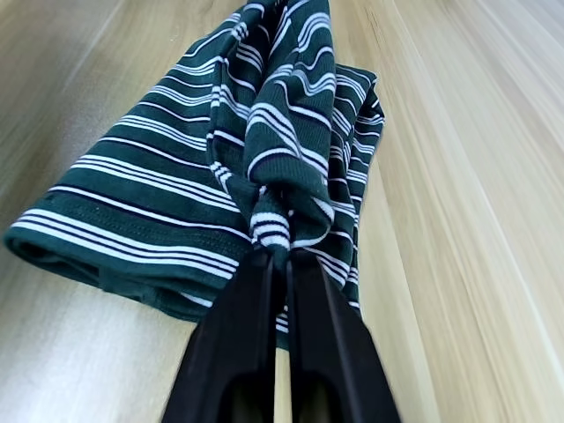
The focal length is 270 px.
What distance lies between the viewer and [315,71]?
155 mm

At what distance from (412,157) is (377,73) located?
111 mm

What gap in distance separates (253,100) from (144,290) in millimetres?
124

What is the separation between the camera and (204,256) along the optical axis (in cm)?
12.1

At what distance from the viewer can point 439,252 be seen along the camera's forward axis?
18.8 cm

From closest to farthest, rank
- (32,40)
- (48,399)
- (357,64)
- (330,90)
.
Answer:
(48,399)
(330,90)
(32,40)
(357,64)

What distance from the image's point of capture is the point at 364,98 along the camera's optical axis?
21.8 centimetres

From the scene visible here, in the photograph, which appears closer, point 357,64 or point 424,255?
point 424,255

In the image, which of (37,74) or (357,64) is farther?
(357,64)

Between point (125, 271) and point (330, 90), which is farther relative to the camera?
point (330, 90)

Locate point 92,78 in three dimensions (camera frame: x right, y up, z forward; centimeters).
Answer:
(-13.7, 10.8, 19.3)

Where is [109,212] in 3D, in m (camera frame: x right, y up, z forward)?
(-0.079, 0.007, 0.124)

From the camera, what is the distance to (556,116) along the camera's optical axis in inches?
12.46

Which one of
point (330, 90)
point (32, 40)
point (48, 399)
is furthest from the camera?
point (32, 40)

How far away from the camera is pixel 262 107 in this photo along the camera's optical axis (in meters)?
0.13

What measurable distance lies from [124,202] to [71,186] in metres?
0.03

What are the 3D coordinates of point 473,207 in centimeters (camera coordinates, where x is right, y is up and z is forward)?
(15.4, 1.7, 21.6)

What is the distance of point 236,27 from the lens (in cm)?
17.0

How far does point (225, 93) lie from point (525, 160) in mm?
290

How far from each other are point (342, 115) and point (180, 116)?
0.11 m

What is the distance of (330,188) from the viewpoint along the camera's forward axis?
0.16 meters

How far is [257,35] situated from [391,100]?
148 mm

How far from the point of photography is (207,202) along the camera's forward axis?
0.14m
